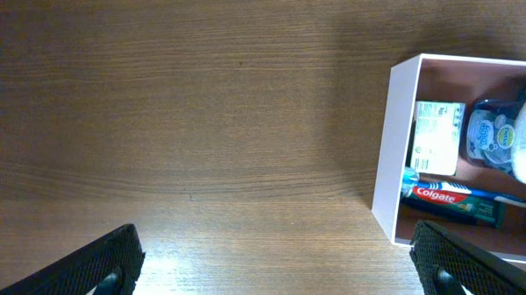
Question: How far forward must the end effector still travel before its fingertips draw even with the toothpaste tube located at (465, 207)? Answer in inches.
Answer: about 8 in

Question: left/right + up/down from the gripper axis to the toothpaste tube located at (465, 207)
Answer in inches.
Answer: right by 9 in; down by 6 in

